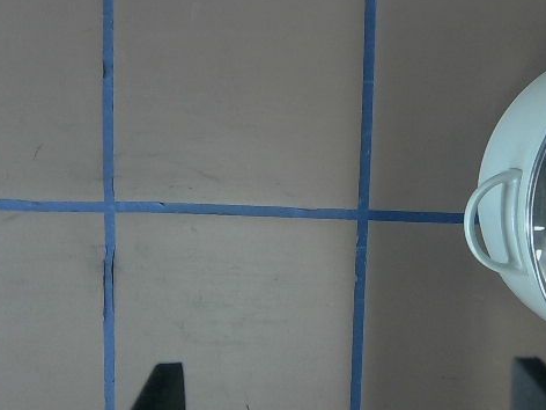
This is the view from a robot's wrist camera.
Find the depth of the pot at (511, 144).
0.386 m.
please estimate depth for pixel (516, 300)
0.484 m.
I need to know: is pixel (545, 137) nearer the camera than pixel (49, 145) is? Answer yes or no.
Yes.
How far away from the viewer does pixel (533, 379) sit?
0.130 m.
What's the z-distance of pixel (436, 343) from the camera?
0.498 m.
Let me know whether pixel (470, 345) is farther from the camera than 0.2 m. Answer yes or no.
Yes.
